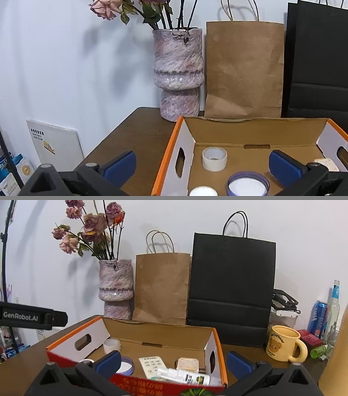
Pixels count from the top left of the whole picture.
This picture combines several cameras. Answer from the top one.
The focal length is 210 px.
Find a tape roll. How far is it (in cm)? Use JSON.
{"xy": [214, 159], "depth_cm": 37.0}
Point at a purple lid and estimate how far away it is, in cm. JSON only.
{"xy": [248, 187], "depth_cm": 30.5}
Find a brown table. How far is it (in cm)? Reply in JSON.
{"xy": [137, 129], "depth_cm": 50.0}
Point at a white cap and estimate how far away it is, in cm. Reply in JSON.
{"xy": [203, 195], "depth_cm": 27.6}
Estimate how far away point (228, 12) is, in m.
0.527
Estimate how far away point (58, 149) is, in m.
0.821
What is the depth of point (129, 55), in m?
0.617
